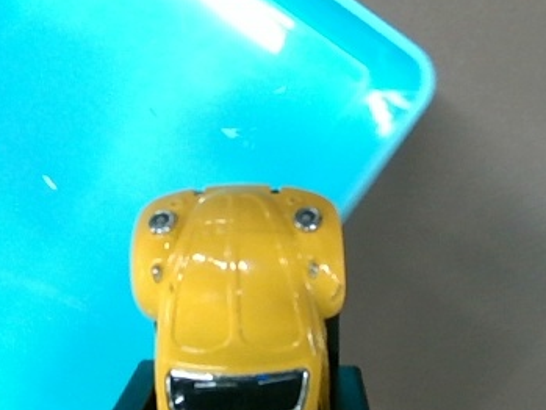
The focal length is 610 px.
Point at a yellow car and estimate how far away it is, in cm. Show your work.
Pixel: (238, 265)
Endpoints: (155, 372), (329, 372)
Size in the image = 329 - 155 = 174 px
Actual size ≈ 3.7 cm
Depth = focal length × actual size / size in the image = 610 × 3.7 / 174 = 13.0 cm
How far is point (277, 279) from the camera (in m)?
0.129
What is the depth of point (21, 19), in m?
0.312
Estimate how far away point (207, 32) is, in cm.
31.0
